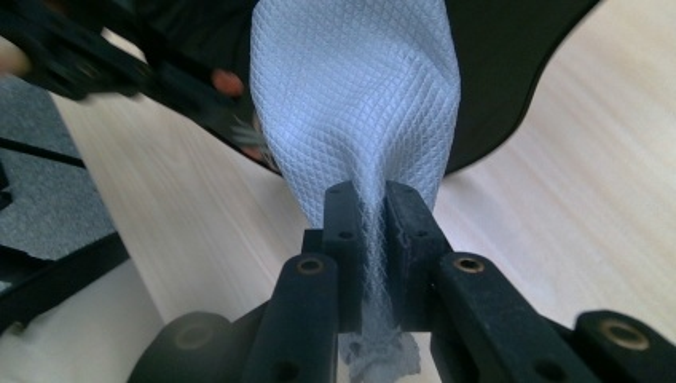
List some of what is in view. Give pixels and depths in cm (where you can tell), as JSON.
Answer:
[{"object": "black plate", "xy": [510, 64]}, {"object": "cloth", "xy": [359, 86], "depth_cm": 10.1}]

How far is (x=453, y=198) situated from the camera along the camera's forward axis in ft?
0.859

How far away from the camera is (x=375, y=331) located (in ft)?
0.293

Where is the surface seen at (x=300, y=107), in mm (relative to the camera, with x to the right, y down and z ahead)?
(-12, -26, 108)

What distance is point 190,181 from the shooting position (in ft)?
0.952

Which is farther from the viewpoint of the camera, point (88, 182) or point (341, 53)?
point (88, 182)

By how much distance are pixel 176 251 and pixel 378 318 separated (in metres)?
0.232

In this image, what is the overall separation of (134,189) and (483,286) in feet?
1.005

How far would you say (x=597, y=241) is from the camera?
0.795 feet

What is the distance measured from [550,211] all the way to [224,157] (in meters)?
0.258

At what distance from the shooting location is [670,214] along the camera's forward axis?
24.2 cm

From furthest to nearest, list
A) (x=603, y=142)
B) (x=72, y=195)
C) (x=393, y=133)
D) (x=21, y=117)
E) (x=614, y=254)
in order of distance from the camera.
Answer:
(x=21, y=117)
(x=72, y=195)
(x=603, y=142)
(x=614, y=254)
(x=393, y=133)

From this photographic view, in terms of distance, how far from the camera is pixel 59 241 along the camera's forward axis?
98.8 cm

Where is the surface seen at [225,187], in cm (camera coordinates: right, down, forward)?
(-9.2, -0.3, 28.5)

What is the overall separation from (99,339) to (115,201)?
0.449ft

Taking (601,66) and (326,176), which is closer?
(326,176)

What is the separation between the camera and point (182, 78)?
0.549 ft

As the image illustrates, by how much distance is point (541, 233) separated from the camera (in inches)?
9.77
